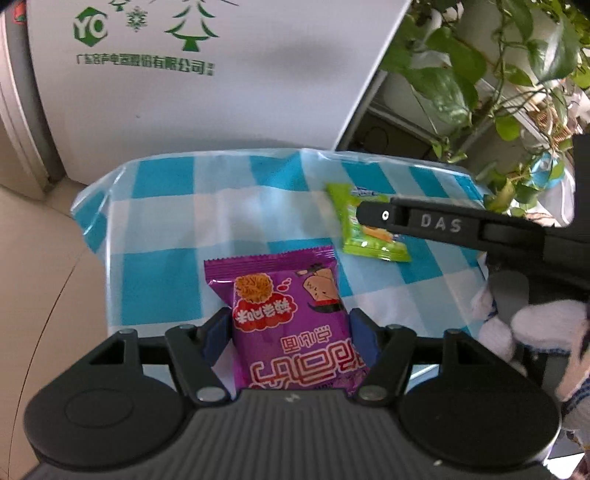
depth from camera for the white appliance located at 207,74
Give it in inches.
9.6 inches

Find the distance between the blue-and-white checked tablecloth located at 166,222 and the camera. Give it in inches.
7.8 inches

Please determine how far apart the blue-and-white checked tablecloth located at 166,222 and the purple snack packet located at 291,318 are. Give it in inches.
5.1 inches

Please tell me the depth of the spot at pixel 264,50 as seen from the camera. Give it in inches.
8.4 inches

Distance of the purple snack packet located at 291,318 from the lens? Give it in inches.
5.2 inches

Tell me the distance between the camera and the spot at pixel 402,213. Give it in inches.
5.4 inches

